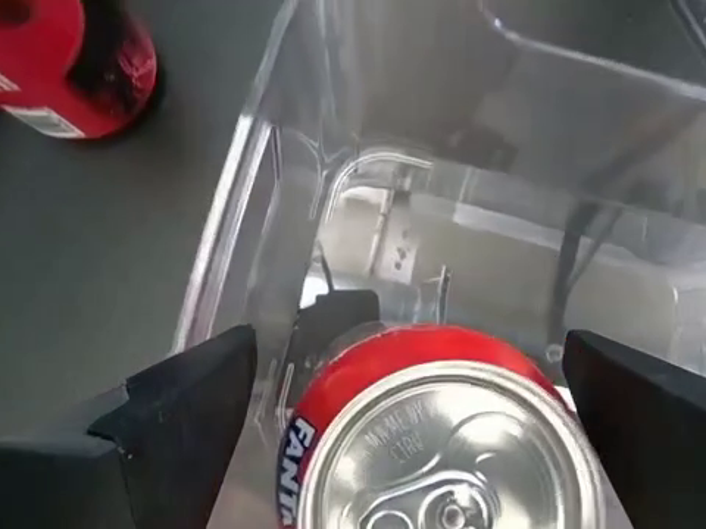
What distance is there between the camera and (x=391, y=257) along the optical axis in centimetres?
21.0

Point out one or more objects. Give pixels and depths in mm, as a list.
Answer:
- red soda can (439,443): 75 mm

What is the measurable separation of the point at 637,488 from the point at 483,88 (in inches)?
4.90

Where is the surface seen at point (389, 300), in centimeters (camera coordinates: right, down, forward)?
(1.6, 1.6, 20.8)

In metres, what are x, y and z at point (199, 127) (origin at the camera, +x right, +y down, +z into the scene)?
(-0.069, -0.061, 0.215)

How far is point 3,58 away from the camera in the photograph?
0.14 metres

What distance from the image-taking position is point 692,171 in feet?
0.63

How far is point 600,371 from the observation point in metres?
0.09

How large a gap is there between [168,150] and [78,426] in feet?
0.57

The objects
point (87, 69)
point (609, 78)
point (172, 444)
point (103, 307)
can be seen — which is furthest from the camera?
point (103, 307)

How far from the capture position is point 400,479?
0.07 metres

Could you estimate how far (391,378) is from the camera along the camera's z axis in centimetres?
7.8

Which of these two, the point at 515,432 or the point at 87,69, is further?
the point at 87,69

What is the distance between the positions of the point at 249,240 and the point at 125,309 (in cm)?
12.0

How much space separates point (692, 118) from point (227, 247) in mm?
158

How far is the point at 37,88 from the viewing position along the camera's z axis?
16.1 centimetres

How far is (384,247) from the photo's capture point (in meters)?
0.21
